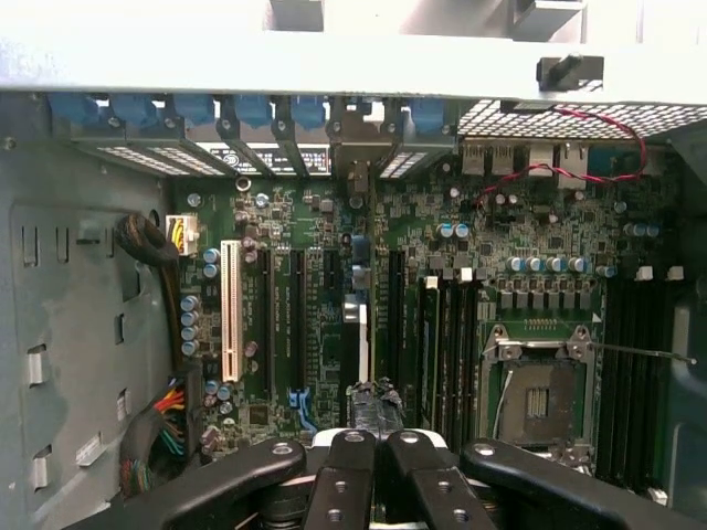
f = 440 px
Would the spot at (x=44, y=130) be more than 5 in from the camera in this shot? yes
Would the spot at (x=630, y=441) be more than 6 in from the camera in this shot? yes
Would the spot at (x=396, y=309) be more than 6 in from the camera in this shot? yes
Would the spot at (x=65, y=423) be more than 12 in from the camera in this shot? no
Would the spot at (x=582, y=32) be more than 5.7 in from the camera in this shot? yes
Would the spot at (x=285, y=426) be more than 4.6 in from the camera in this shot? yes
